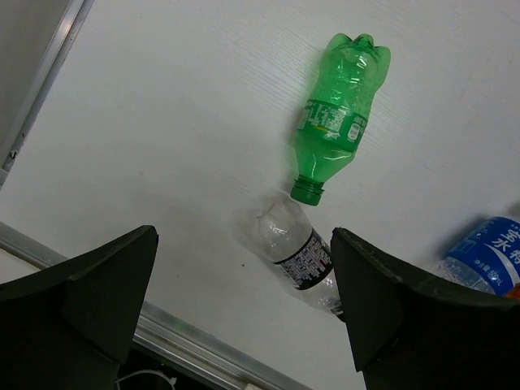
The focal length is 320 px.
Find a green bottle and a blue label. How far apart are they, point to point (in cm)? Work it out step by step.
Green bottle: at (353, 67), depth ≈ 29.1 cm
Blue label: at (490, 249), depth ≈ 31.9 cm
Offset across the image ≈ 22.7 cm
Depth offset = 31.9 - 29.1 = 2.8 cm
Total distance = √(offset across the image² + depth offset²) = √(22.7² + 2.8²) = 22.9 cm
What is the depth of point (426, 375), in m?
0.070
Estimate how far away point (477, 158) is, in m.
0.350
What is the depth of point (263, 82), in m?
0.331
